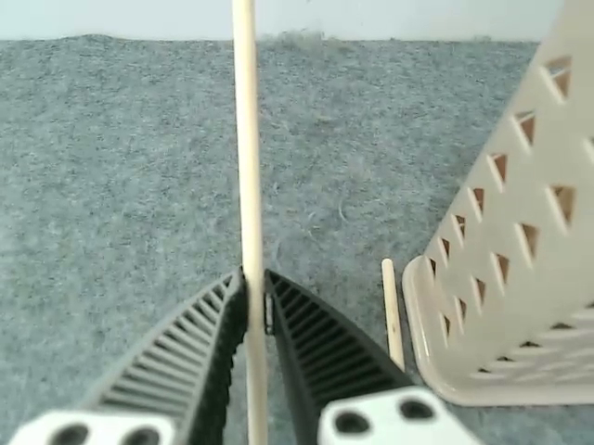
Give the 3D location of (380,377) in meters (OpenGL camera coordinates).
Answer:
(0.018, -0.030, -0.081)

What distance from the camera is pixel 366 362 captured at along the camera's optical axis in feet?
0.283

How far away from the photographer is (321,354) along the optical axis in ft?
0.295

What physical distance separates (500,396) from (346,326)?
0.127 meters

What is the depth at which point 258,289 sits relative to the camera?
0.125 m

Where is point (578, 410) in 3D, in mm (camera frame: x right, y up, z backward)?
(132, -86, -190)

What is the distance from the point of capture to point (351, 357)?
8.8 cm

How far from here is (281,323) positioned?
10.3cm

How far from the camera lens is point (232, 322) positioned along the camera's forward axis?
106 mm

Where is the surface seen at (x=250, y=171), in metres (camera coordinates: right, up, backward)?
(-0.011, 0.014, -0.119)

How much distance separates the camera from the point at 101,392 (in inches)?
3.09

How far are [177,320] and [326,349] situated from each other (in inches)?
1.38

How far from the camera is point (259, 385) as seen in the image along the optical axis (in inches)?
5.16

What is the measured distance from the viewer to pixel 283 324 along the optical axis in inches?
4.00

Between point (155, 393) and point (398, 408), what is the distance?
0.144 ft
